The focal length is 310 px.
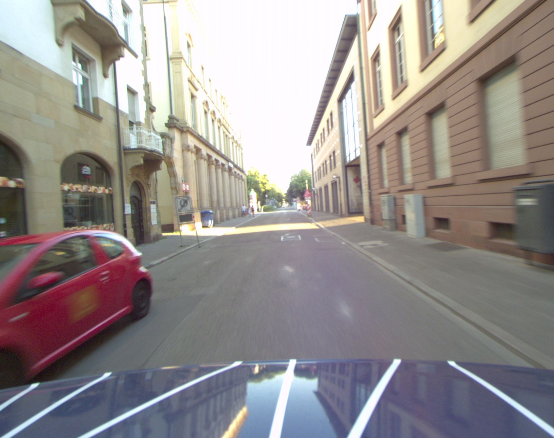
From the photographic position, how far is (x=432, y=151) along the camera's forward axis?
9.47 meters

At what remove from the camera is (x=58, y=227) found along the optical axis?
9395mm

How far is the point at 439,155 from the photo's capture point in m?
9.24

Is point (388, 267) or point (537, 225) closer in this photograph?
point (537, 225)

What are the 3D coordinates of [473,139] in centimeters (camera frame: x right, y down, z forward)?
(473, -190, 708)

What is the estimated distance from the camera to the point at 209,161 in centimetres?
2912

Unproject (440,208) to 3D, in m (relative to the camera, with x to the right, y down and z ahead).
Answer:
(5.01, -0.32, 9.16)

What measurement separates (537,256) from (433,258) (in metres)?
2.69

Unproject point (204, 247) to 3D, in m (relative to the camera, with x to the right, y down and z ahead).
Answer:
(-3.24, 1.27, 14.22)

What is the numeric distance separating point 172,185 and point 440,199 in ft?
53.9

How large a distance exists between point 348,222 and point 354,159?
184 inches

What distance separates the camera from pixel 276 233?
17626 mm

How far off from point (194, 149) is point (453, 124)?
60.7 ft

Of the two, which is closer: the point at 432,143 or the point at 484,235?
the point at 484,235

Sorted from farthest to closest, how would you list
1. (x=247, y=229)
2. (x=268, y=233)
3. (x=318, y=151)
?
(x=318, y=151) > (x=247, y=229) > (x=268, y=233)

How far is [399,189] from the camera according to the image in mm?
12088

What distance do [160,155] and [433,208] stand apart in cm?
1223

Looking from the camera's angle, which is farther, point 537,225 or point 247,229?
point 247,229

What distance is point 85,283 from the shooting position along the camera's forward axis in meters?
3.80

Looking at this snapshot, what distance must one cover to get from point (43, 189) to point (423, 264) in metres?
10.2

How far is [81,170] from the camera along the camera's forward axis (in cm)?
1084

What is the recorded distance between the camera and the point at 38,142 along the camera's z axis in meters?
8.77

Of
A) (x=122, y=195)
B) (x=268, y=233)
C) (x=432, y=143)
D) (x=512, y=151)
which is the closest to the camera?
(x=512, y=151)
